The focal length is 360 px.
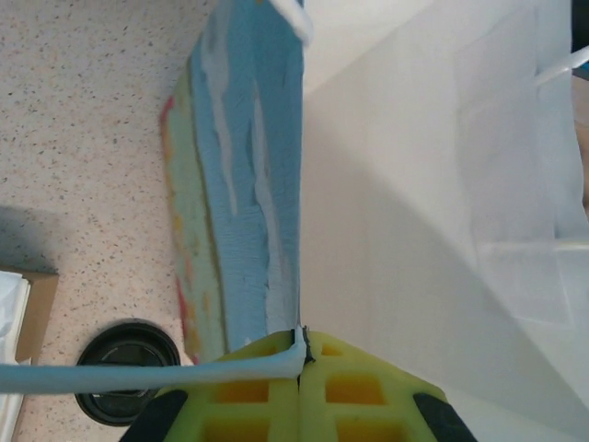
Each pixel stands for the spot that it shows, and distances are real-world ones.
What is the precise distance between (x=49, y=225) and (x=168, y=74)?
0.598 ft

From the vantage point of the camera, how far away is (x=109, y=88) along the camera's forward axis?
13.41 inches

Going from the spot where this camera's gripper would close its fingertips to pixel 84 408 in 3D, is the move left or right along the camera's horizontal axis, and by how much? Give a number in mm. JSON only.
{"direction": "left", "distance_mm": 182}

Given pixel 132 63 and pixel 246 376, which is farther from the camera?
pixel 132 63

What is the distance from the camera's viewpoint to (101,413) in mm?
307

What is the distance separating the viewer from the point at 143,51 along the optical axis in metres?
0.35

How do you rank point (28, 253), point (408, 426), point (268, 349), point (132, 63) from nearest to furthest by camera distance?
point (408, 426) < point (268, 349) < point (28, 253) < point (132, 63)

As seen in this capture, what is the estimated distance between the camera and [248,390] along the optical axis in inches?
2.78

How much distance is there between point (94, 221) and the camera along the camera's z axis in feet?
1.08

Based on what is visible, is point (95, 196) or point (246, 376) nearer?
point (246, 376)

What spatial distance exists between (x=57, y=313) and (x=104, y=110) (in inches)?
7.49

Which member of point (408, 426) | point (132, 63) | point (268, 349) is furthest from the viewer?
point (132, 63)

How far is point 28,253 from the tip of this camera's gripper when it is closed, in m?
0.32

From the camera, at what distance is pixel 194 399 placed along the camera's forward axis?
0.197 ft

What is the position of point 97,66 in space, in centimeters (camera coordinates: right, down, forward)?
(-18.8, -14.7, 33.9)

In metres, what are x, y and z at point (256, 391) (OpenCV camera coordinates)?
(-0.008, 0.034, 0.070)

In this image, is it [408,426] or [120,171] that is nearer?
[408,426]

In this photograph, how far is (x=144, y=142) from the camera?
1.137 ft

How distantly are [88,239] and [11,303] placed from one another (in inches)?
3.31

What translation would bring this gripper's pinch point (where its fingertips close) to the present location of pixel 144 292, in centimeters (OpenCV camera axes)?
(-14.2, 3.4, 24.4)

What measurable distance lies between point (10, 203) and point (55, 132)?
2.89 inches

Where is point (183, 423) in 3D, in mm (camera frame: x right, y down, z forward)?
(-17, 31, 54)

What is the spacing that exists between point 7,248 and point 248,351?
0.33m

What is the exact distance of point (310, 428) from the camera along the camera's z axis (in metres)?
0.05

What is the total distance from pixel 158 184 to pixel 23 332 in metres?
0.16

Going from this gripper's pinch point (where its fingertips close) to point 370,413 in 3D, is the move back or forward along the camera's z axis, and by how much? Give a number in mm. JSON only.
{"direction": "back", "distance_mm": 36}

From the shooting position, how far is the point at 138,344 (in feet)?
1.05
